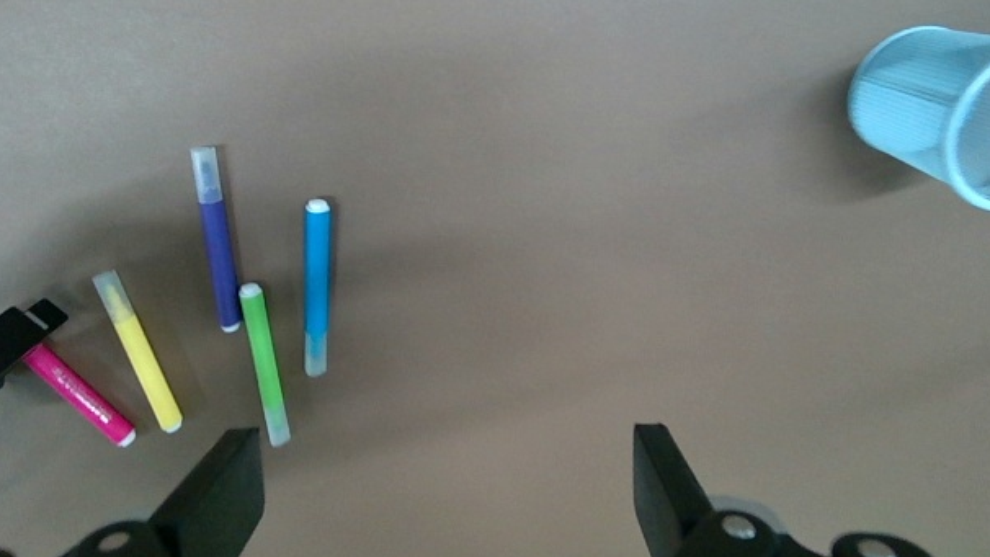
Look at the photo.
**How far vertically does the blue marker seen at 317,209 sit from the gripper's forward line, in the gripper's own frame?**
Roughly 29 millimeters up.

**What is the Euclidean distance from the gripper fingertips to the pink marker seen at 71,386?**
Something like 425 millimeters.

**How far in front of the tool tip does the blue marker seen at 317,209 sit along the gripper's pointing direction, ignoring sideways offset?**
The blue marker seen at 317,209: 257 millimeters.

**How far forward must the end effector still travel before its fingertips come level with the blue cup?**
Something like 181 millimeters.

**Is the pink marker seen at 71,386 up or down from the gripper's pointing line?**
Shift down.

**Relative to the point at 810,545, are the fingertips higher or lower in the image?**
The fingertips are higher in the image.

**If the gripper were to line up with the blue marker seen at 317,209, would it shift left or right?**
Left.

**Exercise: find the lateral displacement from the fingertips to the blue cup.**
248 millimeters right or so.

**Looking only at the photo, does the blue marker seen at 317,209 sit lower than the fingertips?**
No.

